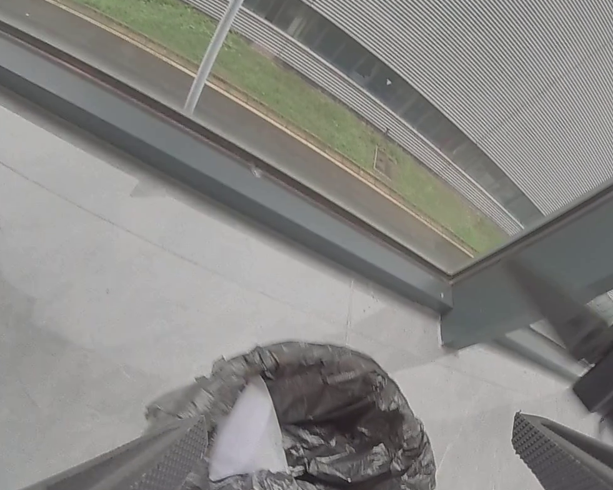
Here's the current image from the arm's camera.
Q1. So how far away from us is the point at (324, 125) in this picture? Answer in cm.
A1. 48.6

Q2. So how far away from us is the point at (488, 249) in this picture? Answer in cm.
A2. 61.8

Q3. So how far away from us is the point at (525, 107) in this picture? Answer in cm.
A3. 38.7

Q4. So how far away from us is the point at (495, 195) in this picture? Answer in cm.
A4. 51.7

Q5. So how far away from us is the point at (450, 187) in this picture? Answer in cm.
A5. 52.6

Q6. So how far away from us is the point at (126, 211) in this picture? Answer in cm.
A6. 45.4

